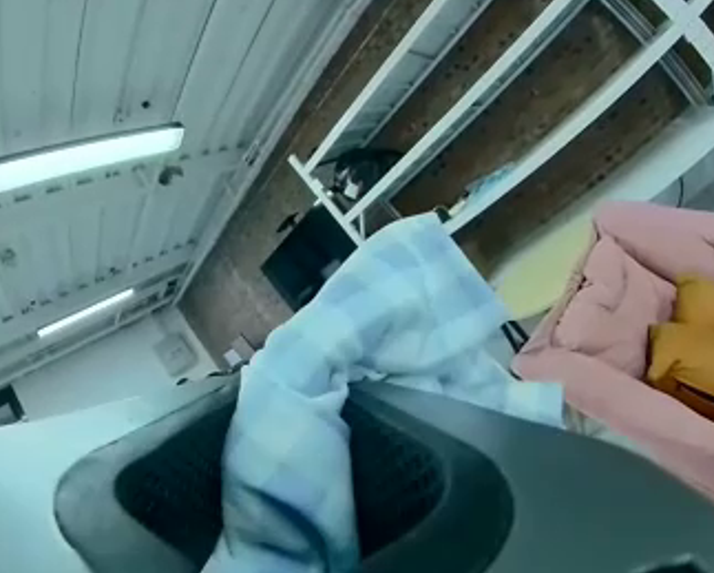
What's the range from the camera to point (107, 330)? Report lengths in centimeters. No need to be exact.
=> Roughly 457 cm
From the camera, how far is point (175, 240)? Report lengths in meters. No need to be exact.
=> Roughly 4.12 m
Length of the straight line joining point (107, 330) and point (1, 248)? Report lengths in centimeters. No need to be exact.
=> Roughly 315 cm
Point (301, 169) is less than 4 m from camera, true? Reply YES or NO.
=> YES
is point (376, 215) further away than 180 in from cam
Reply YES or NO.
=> NO
